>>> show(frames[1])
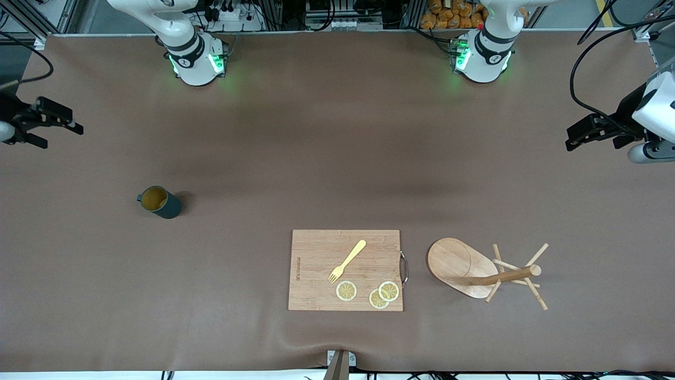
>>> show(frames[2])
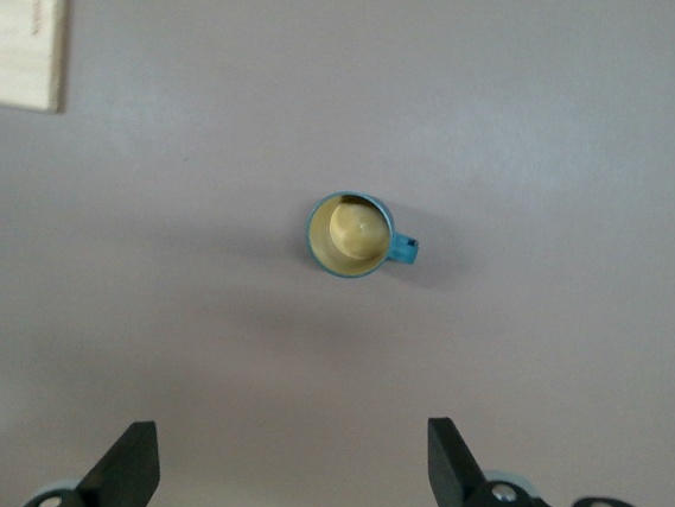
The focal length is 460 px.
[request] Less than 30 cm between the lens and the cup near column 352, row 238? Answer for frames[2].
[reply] No.
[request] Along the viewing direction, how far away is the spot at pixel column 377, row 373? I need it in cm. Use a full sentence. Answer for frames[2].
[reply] The depth of the spot at pixel column 377, row 373 is 54.2 cm.
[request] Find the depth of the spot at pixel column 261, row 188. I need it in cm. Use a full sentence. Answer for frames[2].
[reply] The spot at pixel column 261, row 188 sits 53.9 cm from the camera.
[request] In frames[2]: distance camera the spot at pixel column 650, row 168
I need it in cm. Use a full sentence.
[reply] The image puts the spot at pixel column 650, row 168 at a depth of 46.2 cm.
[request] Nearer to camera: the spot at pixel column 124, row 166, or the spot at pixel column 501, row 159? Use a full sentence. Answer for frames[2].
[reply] Comparing the spot at pixel column 124, row 166 and the spot at pixel column 501, row 159, the smaller distance from the camera belongs to the spot at pixel column 501, row 159.
